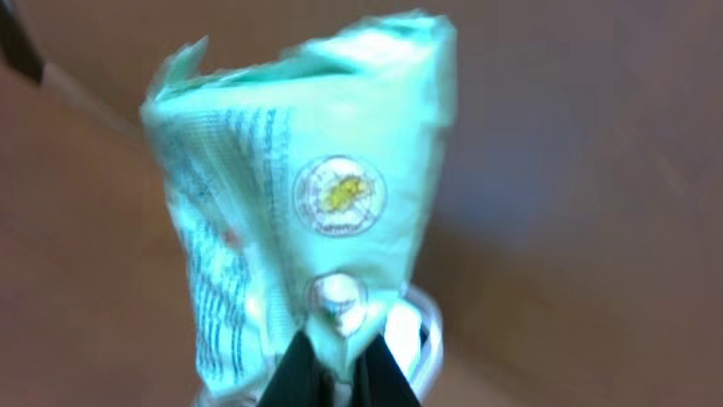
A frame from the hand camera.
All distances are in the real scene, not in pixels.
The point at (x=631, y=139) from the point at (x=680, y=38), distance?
about 0.048 meters

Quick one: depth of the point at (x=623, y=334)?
about 0.272 meters

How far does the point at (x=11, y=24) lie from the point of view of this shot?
about 0.601 meters

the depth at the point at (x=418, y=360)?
about 0.265 meters

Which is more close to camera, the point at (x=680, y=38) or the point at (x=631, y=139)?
the point at (x=680, y=38)

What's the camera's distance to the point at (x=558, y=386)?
about 0.331 meters

